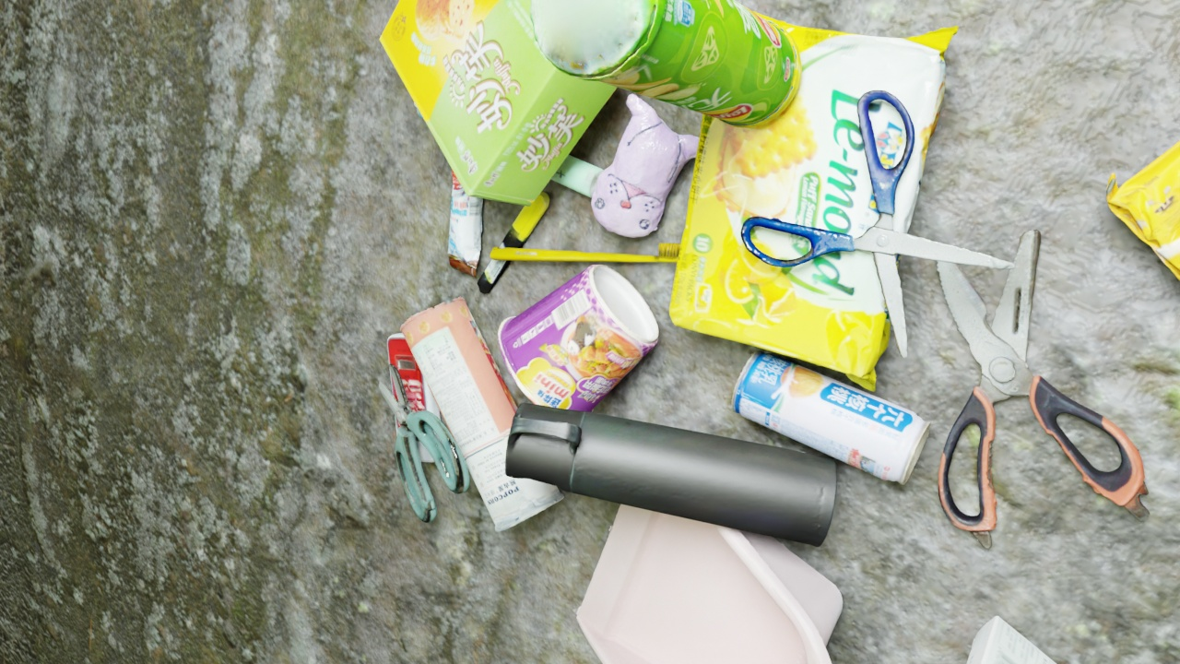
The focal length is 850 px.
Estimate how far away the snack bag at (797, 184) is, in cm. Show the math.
Edge pixels: (954, 26), (872, 391)
Physical size across the line of sight: about 26.6 cm
Size in the image = sqrt((954 - 872)^2 + (391 - 26)^2) = 374 px
Distance = focal length * physical size / size in the image = 850 * 26.6 / 374 = 60.5 cm
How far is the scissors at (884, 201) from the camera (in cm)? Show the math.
Edge pixels: (858, 120), (1012, 265)
Physical size across the line of sight: about 13.5 cm
Size in the image = sqrt((1012 - 858)^2 + (265 - 120)^2) = 212 px
Distance = focal length * physical size / size in the image = 850 * 13.5 / 212 = 54.1 cm
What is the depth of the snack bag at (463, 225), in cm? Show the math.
Edge pixels: (454, 173), (472, 276)
Physical size across the line of sight: about 9.9 cm
Size in the image = sqrt((472 - 454)^2 + (276 - 173)^2) = 105 px
Distance = focal length * physical size / size in the image = 850 * 9.9 / 105 = 80.1 cm
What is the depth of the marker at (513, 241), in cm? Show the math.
Edge pixels: (546, 192), (479, 289)
Physical size across the line of sight: about 10.9 cm
Size in the image = sqrt((546 - 479)^2 + (289 - 192)^2) = 118 px
Distance = focal length * physical size / size in the image = 850 * 10.9 / 118 = 78.5 cm
